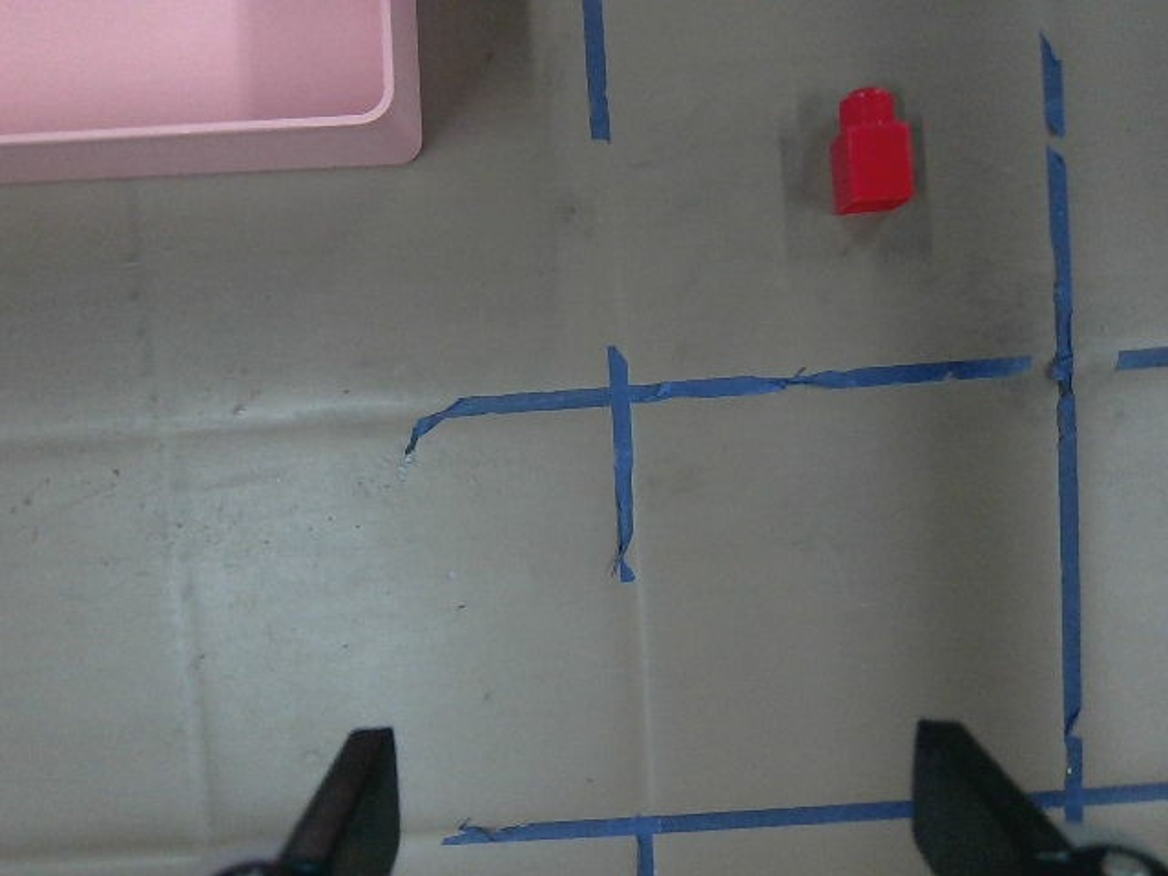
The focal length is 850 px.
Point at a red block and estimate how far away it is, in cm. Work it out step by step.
Pixel: (873, 145)
Opposite edges: (867, 88), (875, 210)
Size in the image = √((875 - 867)² + (210 - 88)²) = 122 px
True size ≈ 6.0 cm
Distance = focal length · true size / size in the image = 850 · 6.0 / 122 = 41.8 cm
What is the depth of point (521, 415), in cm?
46.0
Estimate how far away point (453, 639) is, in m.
0.469
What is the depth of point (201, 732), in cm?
47.5
